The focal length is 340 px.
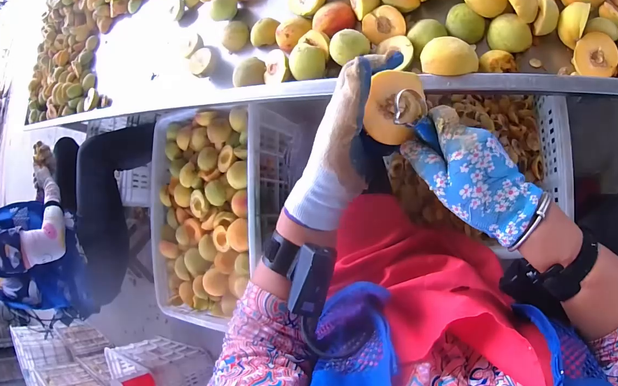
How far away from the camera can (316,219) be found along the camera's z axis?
0.326m

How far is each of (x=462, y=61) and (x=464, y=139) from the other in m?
0.138

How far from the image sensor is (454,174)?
10.00 inches

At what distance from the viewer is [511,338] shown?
0.649 ft

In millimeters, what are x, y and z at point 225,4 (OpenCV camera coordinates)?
(-169, -338, 537)

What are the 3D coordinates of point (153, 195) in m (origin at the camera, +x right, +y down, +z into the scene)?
(-0.427, 0.018, 0.845)

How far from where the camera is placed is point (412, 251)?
447mm

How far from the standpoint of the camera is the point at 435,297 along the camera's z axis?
28.3cm

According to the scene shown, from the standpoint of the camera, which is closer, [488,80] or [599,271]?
[599,271]

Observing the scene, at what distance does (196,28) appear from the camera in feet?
2.066

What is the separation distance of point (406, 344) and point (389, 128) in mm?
191

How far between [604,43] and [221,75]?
0.611m

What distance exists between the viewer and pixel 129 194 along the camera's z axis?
0.956m

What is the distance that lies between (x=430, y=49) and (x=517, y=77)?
108 mm

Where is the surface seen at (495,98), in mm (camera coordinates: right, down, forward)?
(397, -200, 621)

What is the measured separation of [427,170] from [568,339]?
0.657 ft

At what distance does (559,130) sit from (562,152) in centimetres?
4.0

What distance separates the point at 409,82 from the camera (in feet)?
0.911

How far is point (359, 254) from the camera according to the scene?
1.447 feet
